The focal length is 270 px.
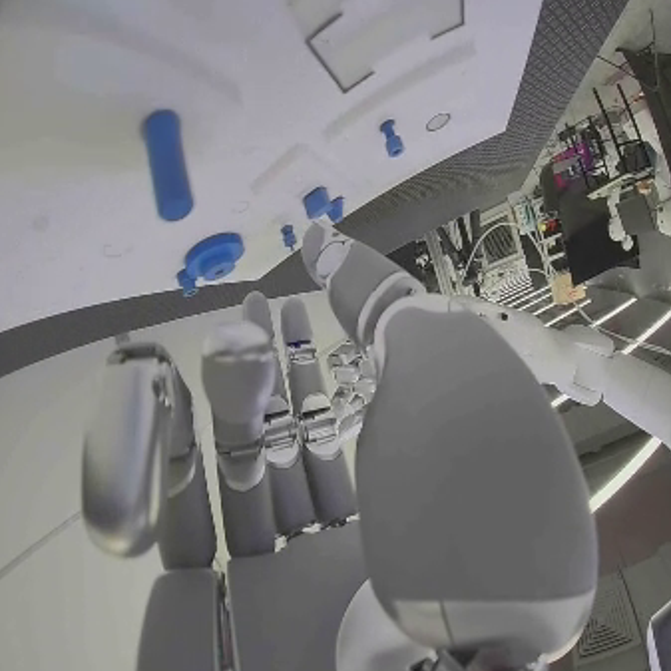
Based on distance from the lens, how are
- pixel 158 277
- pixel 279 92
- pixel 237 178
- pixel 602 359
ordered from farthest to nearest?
1. pixel 602 359
2. pixel 158 277
3. pixel 237 178
4. pixel 279 92

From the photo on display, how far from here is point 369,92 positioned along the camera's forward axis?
0.140 m

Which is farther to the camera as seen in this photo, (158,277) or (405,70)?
(158,277)

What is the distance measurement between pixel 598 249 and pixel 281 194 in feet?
10.396

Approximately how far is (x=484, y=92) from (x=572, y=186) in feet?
9.075

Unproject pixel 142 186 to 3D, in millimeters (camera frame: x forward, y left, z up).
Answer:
(130, 116, 73)

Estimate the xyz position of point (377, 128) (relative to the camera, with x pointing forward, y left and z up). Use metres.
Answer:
(0.181, -0.029, 0.126)

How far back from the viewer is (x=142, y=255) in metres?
0.194

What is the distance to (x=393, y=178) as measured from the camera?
11.12 inches

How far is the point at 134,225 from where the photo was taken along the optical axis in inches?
6.14

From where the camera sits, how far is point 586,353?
34.0 centimetres

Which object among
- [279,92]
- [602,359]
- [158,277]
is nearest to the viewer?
[279,92]

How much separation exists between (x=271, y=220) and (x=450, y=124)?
18.6cm

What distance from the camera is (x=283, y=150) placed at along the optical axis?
0.560ft

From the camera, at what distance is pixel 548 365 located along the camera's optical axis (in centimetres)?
35.0

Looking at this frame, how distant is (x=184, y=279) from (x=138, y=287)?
50mm

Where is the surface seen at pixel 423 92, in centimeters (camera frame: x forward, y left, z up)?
(15.3, -5.6, 13.7)

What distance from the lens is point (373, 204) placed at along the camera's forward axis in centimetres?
35.5

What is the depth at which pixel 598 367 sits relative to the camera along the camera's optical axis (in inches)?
12.93

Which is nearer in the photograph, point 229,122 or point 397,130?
point 229,122

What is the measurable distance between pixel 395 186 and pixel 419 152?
0.270 feet

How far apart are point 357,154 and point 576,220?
2980 millimetres
